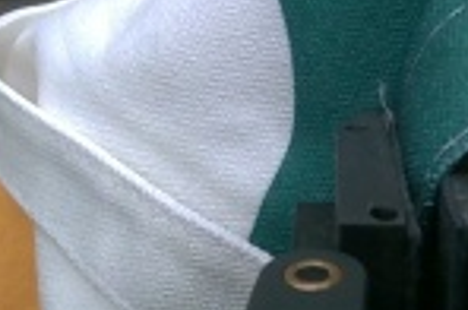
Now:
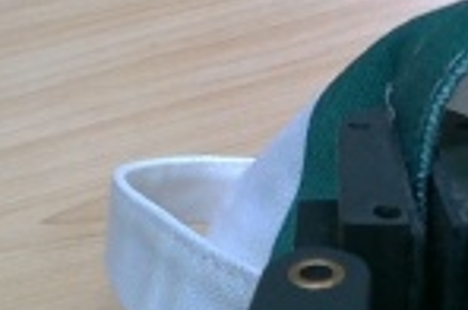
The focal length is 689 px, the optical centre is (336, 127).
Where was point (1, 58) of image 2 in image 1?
out of view
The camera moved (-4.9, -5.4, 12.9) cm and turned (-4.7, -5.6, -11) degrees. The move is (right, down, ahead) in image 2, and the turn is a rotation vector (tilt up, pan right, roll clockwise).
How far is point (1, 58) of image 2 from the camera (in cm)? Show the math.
In image 1: out of view, so can't triangulate
Depth by eye ≈ 33.6 cm
